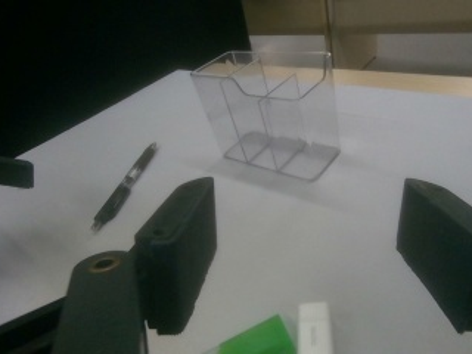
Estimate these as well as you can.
Question: Does a 7 inches opening suffice to grasp the organizer at x=279, y=126 across its width? Yes or no?
Answer: Yes.

Question: Work out how far the green highlighter at x=266, y=339 is from the camera's viewpoint.
Answer: Approx. 7.2 inches.

